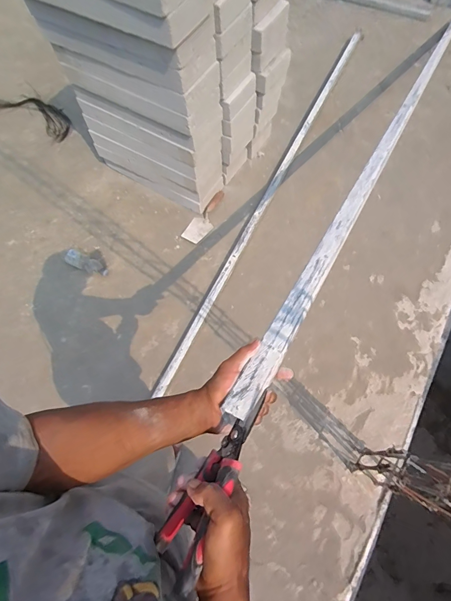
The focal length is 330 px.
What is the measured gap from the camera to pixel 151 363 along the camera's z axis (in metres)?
1.353

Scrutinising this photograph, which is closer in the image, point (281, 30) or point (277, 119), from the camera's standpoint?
point (281, 30)

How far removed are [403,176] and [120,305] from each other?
1507 millimetres

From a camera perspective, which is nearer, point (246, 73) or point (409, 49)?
point (246, 73)

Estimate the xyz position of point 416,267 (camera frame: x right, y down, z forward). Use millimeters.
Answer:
(853, -149, 1483)

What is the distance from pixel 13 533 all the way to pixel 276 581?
1.197 metres

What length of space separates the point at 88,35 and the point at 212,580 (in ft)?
4.662

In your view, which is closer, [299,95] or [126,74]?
[126,74]

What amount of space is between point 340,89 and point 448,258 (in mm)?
1173

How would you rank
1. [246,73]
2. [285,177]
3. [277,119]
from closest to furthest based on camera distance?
[246,73], [285,177], [277,119]

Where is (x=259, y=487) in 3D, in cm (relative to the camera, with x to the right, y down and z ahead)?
(12.2, 66.6, 116.9)

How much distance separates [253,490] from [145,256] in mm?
1096

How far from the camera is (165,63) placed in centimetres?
102.6

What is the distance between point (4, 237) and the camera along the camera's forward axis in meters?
1.714

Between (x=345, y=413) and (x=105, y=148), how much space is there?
163.9 centimetres

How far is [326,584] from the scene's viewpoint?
1.064 m

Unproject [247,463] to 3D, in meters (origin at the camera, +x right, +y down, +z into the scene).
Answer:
(0.080, 0.598, 1.205)

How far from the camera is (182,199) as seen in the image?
1646mm

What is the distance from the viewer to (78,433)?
0.355m

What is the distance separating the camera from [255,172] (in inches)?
69.01

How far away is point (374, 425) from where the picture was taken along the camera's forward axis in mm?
1226

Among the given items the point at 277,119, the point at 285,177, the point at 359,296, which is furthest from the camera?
the point at 277,119

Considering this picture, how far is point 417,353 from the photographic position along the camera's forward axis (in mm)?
1327
